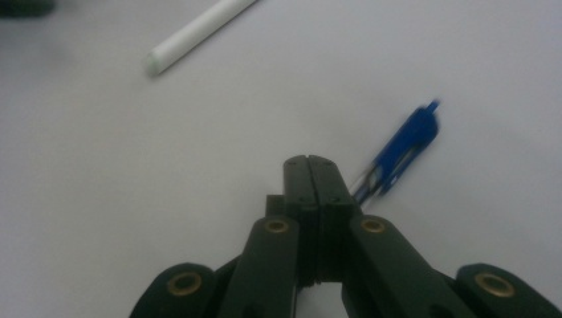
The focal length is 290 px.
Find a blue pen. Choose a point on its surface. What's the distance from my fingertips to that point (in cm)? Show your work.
Where the fingertips would meet: pixel (303, 175), depth ≈ 11.2 cm
Blue pen: pixel (399, 155), depth ≈ 13.6 cm
Forward = object depth − fingertip depth = 13.6 − 11.2 = 2.4 cm
Right of the fingertips ≈ 4.7 cm
Down from the fingertips ≈ -0.8 cm
Total distance = √(forward² + right² + down²) = √(2.4² + 4.7² + (-0.8)²) = 5.3 cm
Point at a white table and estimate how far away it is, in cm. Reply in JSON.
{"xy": [100, 199], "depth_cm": 14.3}
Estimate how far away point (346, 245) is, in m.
0.072
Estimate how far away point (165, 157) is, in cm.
15.1
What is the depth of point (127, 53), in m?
0.184
